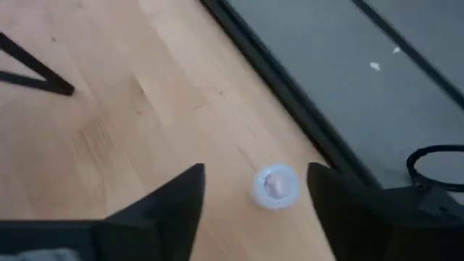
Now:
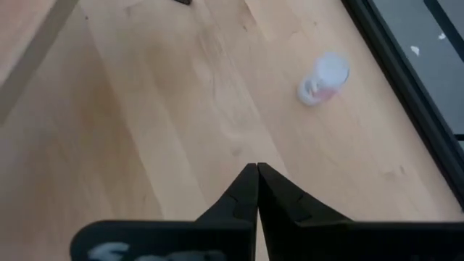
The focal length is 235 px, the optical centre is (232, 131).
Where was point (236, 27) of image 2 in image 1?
[128, 113]
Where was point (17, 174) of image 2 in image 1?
out of view
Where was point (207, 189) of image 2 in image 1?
out of view
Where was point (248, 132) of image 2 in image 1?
hidden
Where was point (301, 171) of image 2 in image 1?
out of view
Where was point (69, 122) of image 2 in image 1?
out of view
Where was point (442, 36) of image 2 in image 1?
[396, 50]
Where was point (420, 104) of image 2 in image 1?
[354, 175]
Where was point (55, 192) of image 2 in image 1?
out of view
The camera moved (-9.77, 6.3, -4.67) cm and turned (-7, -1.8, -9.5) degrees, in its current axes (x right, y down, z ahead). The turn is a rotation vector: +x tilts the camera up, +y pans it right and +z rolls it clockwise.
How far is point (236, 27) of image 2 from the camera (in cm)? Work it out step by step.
In image 1: (128, 113)
Lens distortion: small
Corrected for the turn = (128, 113) rotated by (7, 1.8, 9.5) degrees = (141, 68)
Shift in x = 141 - 236 = -95 px
Pixels from centre = 141 - 232 = -91 px
Depth = (focal length × move right - pixels from centre × move ahead) / shift = (235 × (-9.77) - (-91) × (-4.67)) / (-95) = (-2295.95 - 424.97) / (-95) = -2720.92 / (-95) = 28.6 cm
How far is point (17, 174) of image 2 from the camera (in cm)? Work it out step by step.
In image 1: out of view, so can't triangulate
Depth by eye ≈ 24.8 cm
